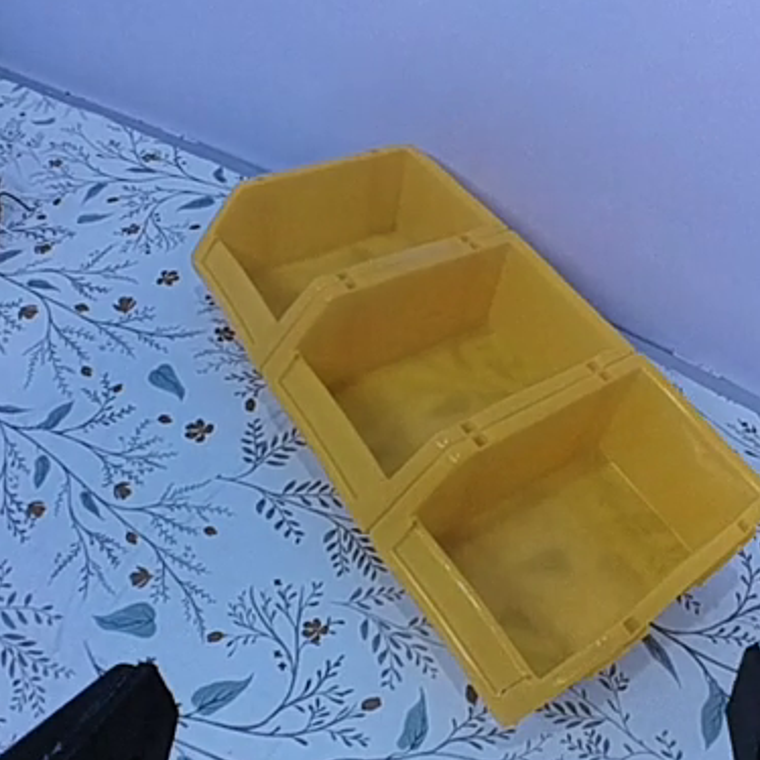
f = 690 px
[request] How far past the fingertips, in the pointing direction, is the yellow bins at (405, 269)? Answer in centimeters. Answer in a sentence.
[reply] The gripper's remaining advance to be level with the yellow bins is 32.2 cm.
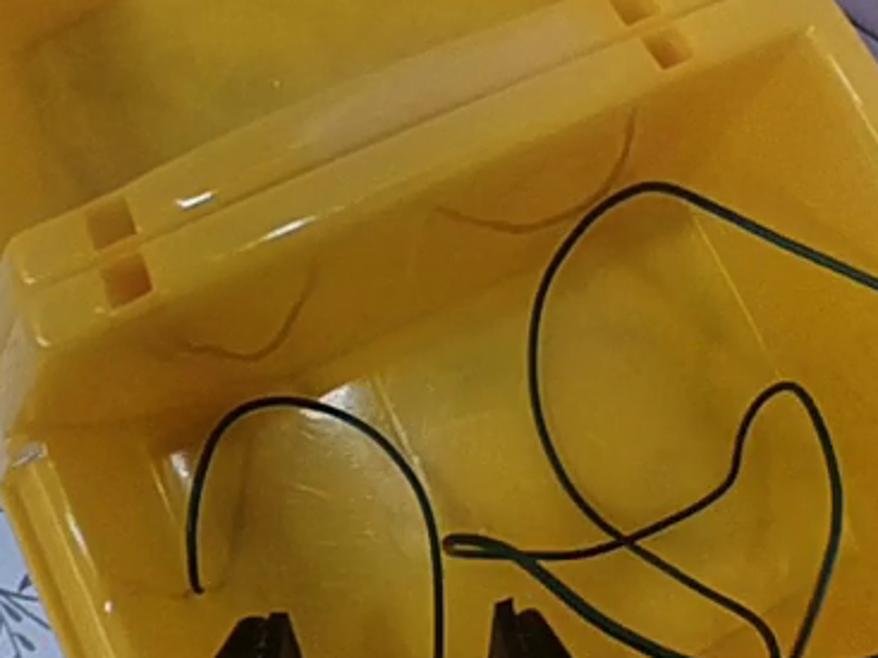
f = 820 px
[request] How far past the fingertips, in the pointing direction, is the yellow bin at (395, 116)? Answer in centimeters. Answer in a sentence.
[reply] The gripper's remaining advance to be level with the yellow bin at (395, 116) is 5.1 cm.
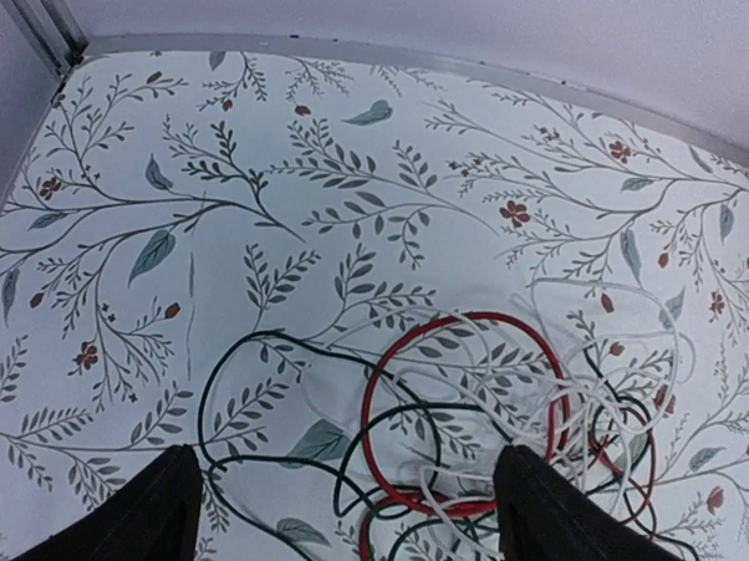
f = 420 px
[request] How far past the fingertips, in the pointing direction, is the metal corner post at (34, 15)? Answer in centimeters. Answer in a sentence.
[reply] The gripper's remaining advance to be level with the metal corner post at (34, 15) is 22.0 cm.
